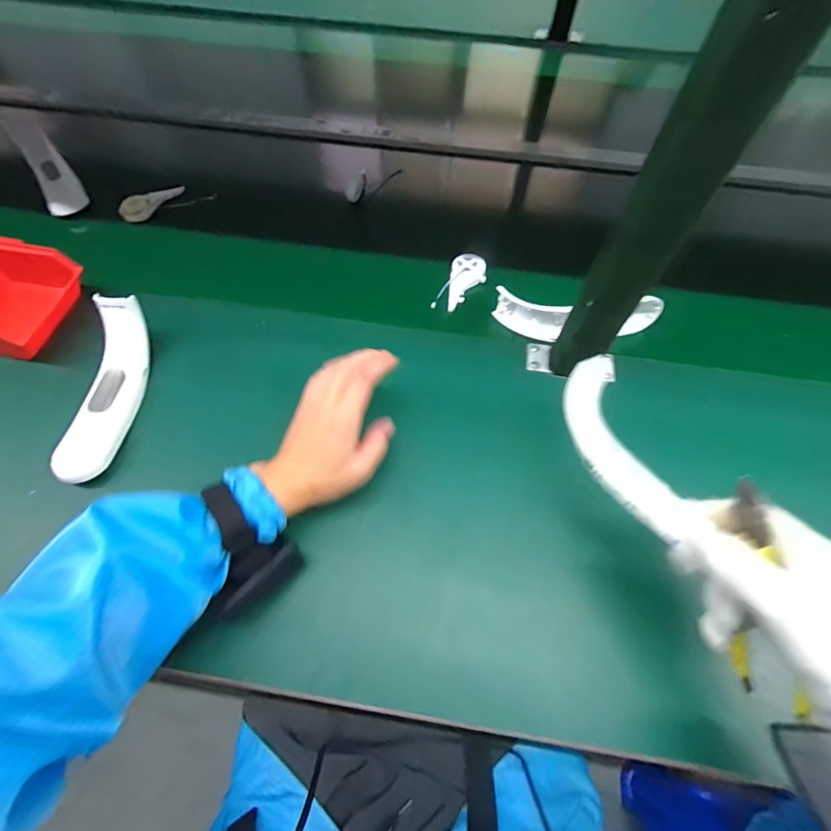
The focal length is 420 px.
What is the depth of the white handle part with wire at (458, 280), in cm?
55.3
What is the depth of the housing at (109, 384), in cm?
43.0
